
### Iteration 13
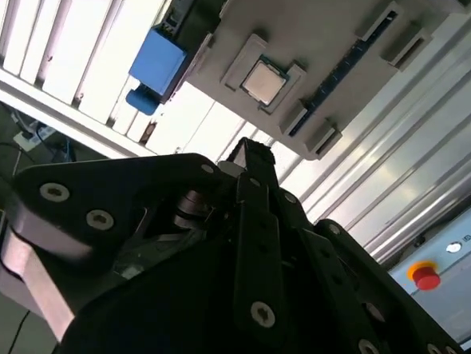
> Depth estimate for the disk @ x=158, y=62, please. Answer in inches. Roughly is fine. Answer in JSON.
{"estimate_in": 6}
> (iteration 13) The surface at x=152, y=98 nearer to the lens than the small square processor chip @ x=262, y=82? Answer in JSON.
{"estimate": true}

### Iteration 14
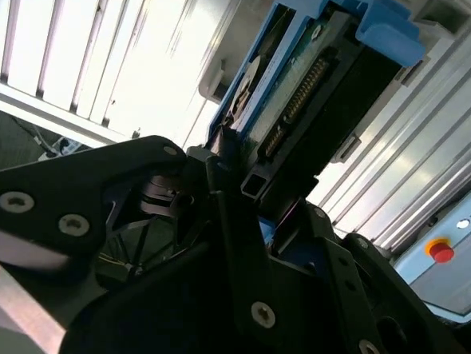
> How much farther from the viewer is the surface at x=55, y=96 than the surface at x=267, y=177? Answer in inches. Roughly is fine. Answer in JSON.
{"estimate_in": 10}
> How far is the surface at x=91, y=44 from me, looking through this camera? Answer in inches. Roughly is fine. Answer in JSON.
{"estimate_in": 14}
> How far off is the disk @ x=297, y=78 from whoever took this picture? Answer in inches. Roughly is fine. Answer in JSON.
{"estimate_in": 4}
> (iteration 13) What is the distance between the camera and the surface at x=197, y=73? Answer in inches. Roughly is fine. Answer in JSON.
{"estimate_in": 12}
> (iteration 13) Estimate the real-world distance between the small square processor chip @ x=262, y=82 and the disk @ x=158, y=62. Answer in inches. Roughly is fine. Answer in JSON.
{"estimate_in": 6}
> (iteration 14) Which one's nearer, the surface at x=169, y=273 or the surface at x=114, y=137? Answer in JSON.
{"estimate": "surface at x=169, y=273"}
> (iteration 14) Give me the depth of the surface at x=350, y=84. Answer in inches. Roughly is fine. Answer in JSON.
{"estimate_in": 4}
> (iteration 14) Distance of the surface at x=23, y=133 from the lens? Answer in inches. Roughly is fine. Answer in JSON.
{"estimate_in": 51}
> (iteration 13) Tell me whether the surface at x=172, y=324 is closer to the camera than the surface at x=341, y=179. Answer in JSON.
{"estimate": true}
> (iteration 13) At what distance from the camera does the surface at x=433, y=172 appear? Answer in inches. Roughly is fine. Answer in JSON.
{"estimate_in": 15}
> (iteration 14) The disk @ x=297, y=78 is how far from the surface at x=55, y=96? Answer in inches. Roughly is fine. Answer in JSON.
{"estimate_in": 14}
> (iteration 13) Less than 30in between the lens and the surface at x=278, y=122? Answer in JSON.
{"estimate": true}
